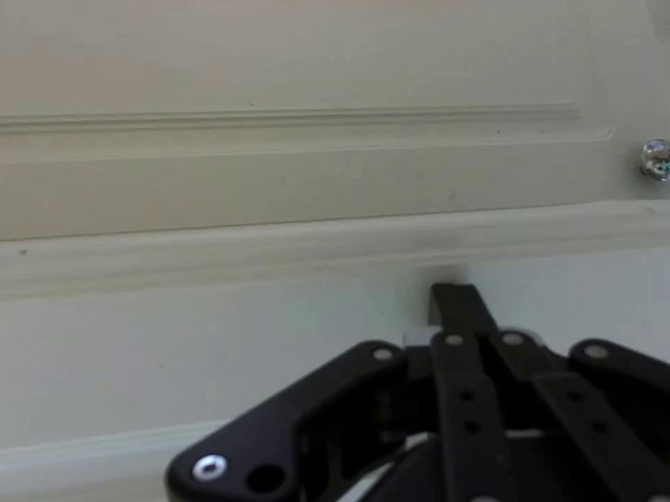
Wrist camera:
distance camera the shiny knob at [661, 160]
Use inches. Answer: 13.5
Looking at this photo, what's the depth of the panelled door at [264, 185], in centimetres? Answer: 31.6
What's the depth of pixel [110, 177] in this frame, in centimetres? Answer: 30.5
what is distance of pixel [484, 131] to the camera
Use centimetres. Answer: 34.5
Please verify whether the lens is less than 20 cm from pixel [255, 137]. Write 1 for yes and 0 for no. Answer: 0
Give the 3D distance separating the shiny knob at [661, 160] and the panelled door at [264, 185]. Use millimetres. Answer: 272
